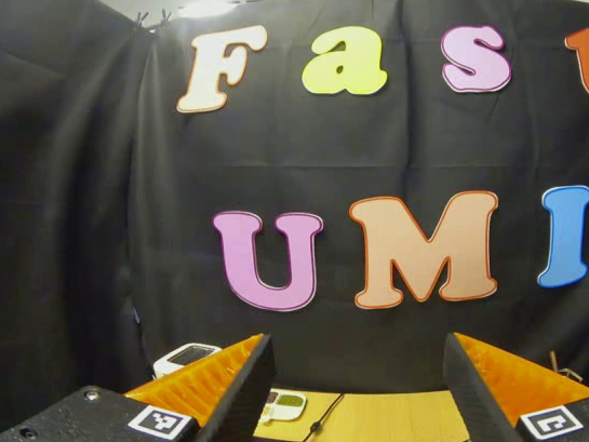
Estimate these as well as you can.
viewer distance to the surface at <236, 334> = 94.0 centimetres.
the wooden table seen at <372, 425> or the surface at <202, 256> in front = The wooden table seen at <372, 425>.
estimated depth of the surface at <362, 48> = 78.2 centimetres.
